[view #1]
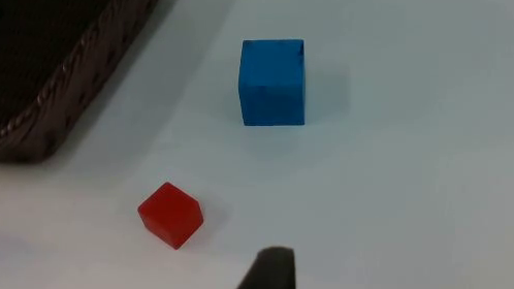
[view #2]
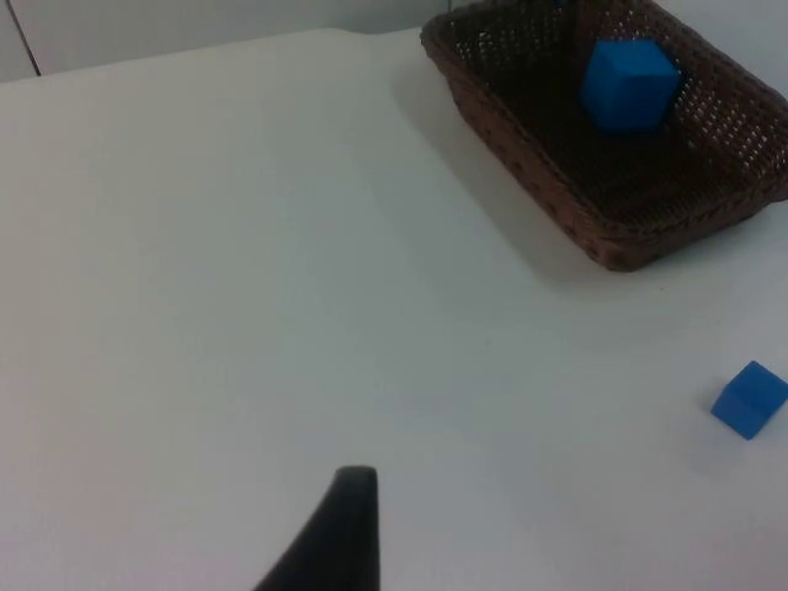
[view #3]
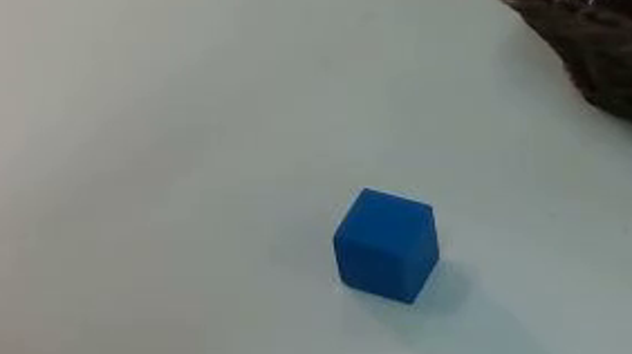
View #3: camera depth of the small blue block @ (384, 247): 496 mm
